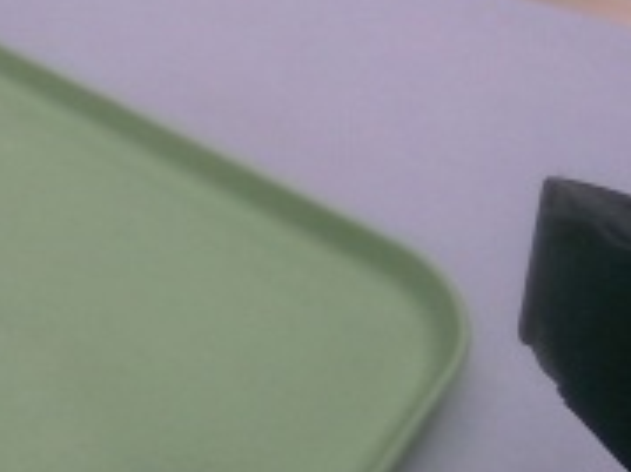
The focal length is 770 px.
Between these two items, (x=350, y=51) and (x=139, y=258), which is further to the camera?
(x=350, y=51)

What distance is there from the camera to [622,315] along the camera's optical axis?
91mm

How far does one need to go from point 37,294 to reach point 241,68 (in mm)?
158

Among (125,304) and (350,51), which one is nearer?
(125,304)

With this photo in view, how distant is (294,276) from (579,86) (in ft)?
0.609

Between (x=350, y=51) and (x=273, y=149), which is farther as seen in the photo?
(x=350, y=51)

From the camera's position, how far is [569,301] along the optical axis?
0.099 meters

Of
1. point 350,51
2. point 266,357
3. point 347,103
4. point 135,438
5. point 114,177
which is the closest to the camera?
point 135,438

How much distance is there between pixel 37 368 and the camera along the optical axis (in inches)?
8.49

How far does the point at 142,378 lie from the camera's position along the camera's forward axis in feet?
0.719

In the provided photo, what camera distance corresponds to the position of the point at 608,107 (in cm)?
35.6

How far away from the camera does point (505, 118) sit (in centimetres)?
34.1

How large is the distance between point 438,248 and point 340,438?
0.087 metres

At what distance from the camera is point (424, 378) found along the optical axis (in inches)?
9.11

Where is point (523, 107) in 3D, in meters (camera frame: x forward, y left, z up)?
(0.349, -0.088, 0.056)

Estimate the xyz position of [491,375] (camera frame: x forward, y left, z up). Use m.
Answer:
(0.241, -0.050, -0.040)

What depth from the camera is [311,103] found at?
0.333 metres

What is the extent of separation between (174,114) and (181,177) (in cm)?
4.6

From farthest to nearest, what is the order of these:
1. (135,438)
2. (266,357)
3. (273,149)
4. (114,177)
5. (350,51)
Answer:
(350,51), (273,149), (114,177), (266,357), (135,438)

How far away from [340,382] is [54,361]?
0.083 m

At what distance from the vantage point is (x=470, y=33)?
39.4 cm

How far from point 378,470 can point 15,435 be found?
94 mm

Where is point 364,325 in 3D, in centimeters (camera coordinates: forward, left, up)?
(24.5, -1.4, -2.7)
